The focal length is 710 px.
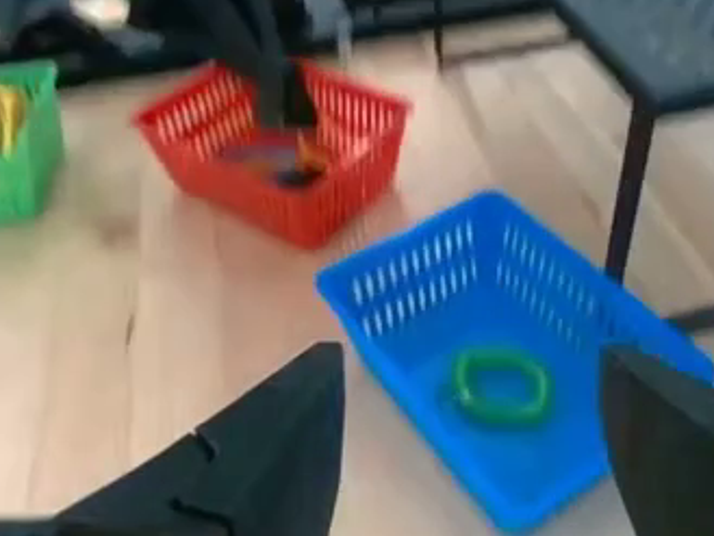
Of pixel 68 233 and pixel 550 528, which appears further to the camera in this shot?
pixel 68 233

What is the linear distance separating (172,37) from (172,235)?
0.147m

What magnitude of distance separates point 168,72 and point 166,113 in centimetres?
14.9

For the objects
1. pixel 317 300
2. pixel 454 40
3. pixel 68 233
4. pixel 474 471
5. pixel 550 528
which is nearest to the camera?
pixel 474 471

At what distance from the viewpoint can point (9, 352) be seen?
0.405m

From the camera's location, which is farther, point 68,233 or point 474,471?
point 68,233

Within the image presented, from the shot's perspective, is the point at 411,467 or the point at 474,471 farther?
the point at 411,467

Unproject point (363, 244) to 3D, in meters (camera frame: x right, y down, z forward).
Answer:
(0.005, -0.015, 0.439)

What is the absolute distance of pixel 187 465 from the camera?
0.068m

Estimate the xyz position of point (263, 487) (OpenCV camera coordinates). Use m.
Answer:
(-0.008, 0.020, 0.067)

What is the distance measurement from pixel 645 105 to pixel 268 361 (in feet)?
0.749

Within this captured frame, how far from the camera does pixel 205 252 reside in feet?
1.465

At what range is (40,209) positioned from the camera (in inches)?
19.41

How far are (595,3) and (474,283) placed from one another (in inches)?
6.29

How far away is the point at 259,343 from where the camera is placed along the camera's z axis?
0.391m

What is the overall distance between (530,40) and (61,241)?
0.404m

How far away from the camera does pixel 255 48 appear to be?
341 millimetres

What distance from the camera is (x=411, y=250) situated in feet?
1.186

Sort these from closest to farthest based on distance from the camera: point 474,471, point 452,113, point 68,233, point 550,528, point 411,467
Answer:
point 474,471 < point 550,528 < point 411,467 < point 68,233 < point 452,113

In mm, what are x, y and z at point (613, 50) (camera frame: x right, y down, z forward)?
(106, -89, 280)

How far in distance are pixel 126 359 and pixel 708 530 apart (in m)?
0.360

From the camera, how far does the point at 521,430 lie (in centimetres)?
33.2

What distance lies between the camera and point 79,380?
15.20 inches
